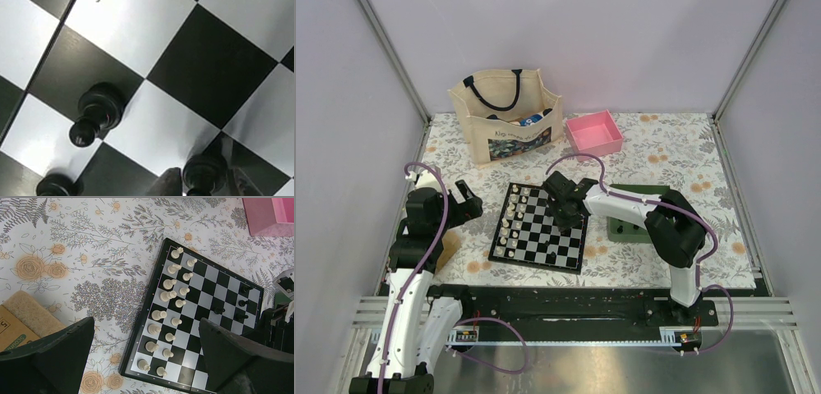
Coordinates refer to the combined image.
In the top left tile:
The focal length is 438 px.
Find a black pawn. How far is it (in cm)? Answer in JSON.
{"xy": [202, 176], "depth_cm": 15.2}
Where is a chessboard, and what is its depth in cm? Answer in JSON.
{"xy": [213, 65], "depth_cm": 14.1}
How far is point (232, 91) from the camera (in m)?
0.145
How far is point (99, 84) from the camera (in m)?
0.150
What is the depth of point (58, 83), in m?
0.152
